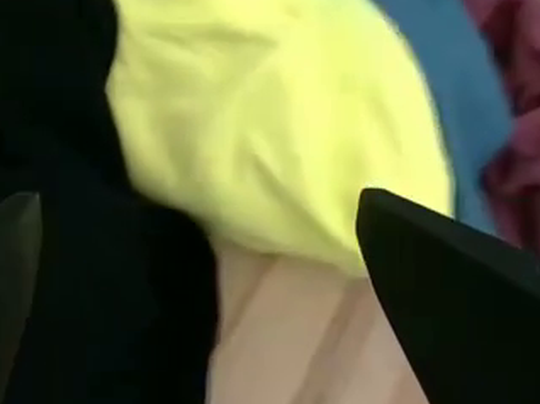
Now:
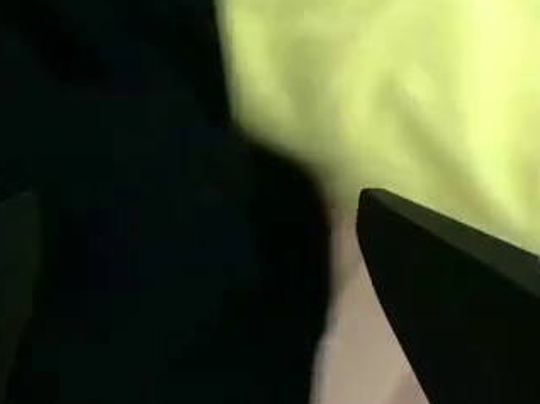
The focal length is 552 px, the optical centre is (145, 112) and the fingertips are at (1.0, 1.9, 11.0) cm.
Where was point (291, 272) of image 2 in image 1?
[187, 305]
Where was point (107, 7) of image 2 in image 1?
[18, 104]
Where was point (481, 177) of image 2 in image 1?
[320, 212]
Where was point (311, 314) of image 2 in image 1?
[203, 343]
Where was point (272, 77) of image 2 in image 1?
[156, 146]
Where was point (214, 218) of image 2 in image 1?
[118, 266]
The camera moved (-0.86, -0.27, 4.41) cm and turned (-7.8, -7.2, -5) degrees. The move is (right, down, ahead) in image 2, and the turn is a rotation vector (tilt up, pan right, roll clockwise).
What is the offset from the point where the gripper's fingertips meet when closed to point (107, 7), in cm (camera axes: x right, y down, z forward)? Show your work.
Same point in image 1: (18, 104)
Lens distortion: small
With the camera's turn undone = (18, 104) rotated by (7.8, 7.2, 5) degrees = (93, 21)
Disparity in x = 93 - 107 = -14 px
Pixels from centre = 93 - 145 = -52 px
Depth = (focal length · move right - pixels from centre · move ahead) / disparity = (552 · (-0.86) - (-52) · 4.41) / (-14) = (-474.72 - (-229.32)) / (-14) = -245.4 / (-14) = 17.5 cm
Right of the camera = (x - centre x) · depth / focal length = (107 - 145) · 17.5 / 552 = -1.2 cm
Down from the camera = (y - centre y) · depth / focal length = (7 - 112) · 17.5 / 552 = -3.3 cm
From the fingertips = (right, down, depth) - fingertips = (-1.2, -3.3, 17.5) - (1.0, 1.9, 11.0) = (-2.2, -5.2, 6.5) cm
Between the fingers? no
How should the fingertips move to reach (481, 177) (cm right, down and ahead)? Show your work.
Same point in image 1: (320, 212)
Lens distortion: small
With the camera's turn undone = (320, 212) rotated by (7.8, 7.2, 5) degrees = (389, 157)
Disparity in x = 389 - 481 = -92 px
Pixels from centre = 389 - 145 = 244 px
Depth = (focal length · move right - pixels from centre · move ahead) / disparity = (552 · (-0.86) - 244 · 4.41) / (-92) = (-474.72 - 1076.04) / (-92) = -1550.76 / (-92) = 16.9 cm
Right of the camera ≈ 10.4 cm
Down from the camera ≈ 2.0 cm
From the fingertips = (right, down, depth) - fingertips = (10.4, 2.0, 16.9) - (1.0, 1.9, 11.0) = (9.4, 0.1, 5.9) cm
Between the fingers? no
